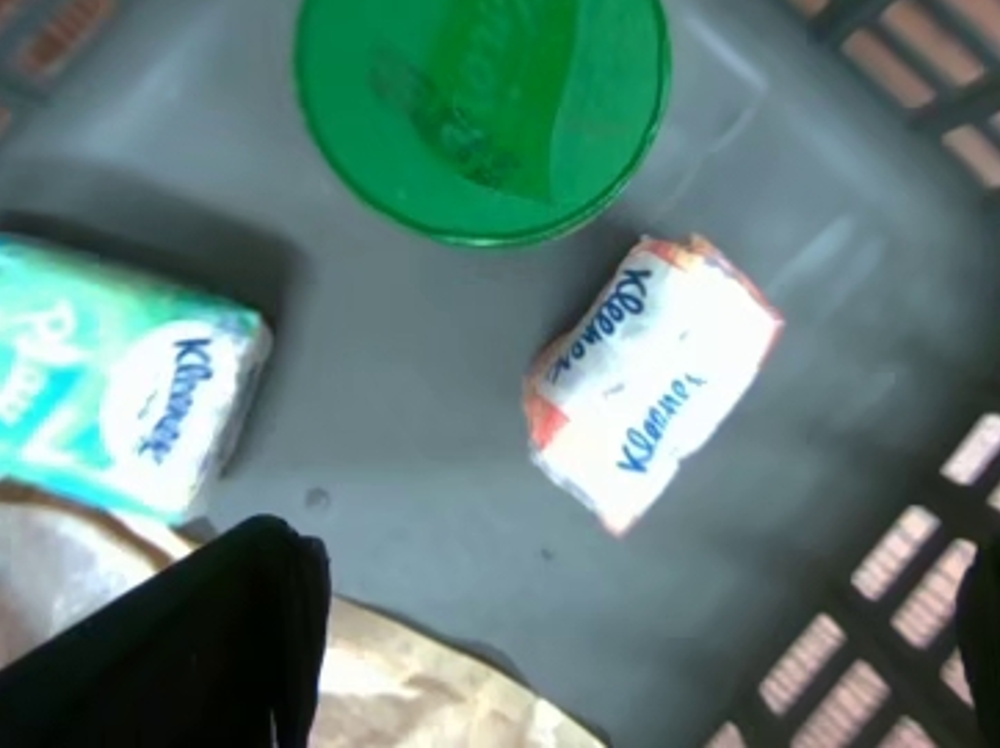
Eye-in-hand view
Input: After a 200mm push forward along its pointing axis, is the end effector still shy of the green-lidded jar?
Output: Nope.
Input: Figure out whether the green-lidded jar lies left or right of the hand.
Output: Left.
